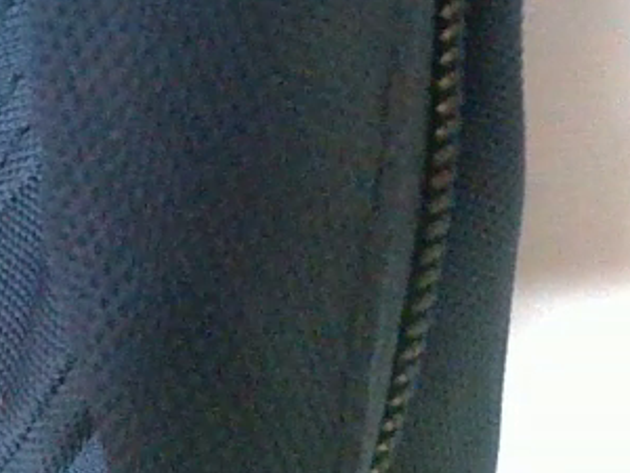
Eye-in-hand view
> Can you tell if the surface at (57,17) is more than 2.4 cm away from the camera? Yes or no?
yes
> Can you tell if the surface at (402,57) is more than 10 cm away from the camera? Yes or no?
no
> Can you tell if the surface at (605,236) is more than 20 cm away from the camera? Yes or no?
no
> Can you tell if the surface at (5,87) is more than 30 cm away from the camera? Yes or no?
no
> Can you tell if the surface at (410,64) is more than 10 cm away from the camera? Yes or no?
no
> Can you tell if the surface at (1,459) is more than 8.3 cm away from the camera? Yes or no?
yes
